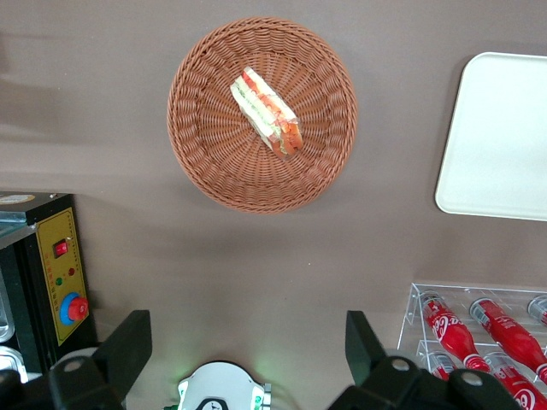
> The basket @ x=261, y=114: how far in front of the fingers, along the direction the hand points in centimeters? Number only.
31.6
> How much up or down, in tool terms, separates the jaws' aim from the basket @ x=261, y=114 in centimeters?
up by 13.2
